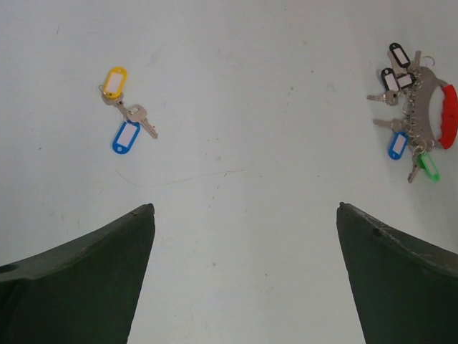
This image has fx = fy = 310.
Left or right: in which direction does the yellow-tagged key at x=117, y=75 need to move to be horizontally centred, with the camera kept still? right
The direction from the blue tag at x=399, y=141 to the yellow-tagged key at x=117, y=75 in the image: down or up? up
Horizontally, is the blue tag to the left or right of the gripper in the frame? right
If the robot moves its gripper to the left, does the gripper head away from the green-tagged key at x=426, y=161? yes
